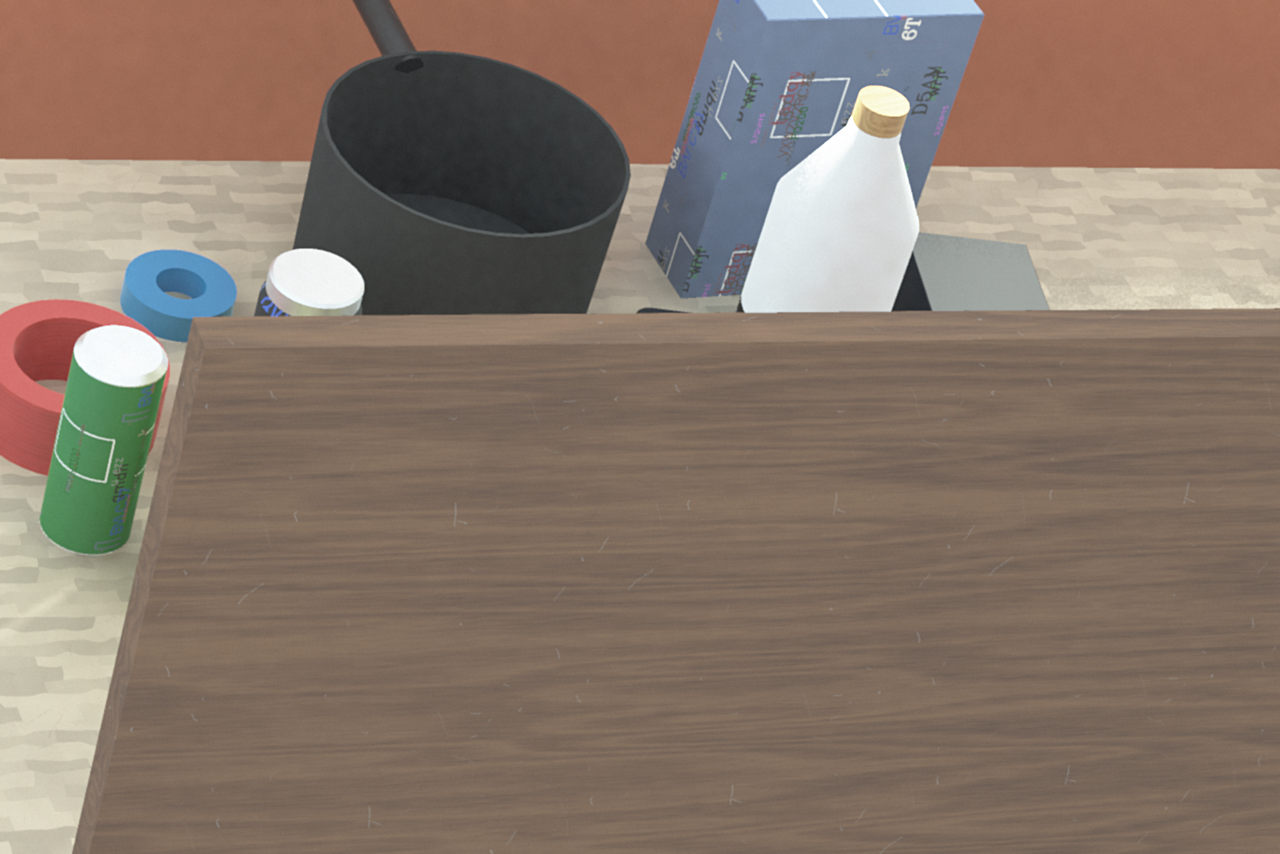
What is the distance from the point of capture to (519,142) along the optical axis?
2686mm

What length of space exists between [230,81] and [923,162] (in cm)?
49.8

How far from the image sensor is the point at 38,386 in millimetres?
2388

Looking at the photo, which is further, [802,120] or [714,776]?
[802,120]

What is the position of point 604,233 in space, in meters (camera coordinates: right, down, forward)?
(-0.022, -0.121, 2.566)

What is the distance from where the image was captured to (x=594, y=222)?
8.338 feet

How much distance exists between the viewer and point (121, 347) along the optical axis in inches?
90.32

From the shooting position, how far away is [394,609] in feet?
5.707

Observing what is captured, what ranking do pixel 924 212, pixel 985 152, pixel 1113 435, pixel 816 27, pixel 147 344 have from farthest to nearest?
pixel 985 152 > pixel 924 212 > pixel 816 27 > pixel 147 344 > pixel 1113 435

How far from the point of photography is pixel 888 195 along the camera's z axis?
2371 mm

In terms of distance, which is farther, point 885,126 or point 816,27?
point 816,27

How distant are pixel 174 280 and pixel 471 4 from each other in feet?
1.343

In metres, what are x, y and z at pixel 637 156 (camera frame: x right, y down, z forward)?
(-0.002, -0.200, 3.017)

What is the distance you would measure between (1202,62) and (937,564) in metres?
1.385

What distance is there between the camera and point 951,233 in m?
2.846

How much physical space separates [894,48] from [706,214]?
0.163m

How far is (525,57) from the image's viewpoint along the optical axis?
9.587 feet

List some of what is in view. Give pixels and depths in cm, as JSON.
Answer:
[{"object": "box", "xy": [789, 110], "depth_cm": 263.0}, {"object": "can", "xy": [103, 440], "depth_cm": 229.8}]
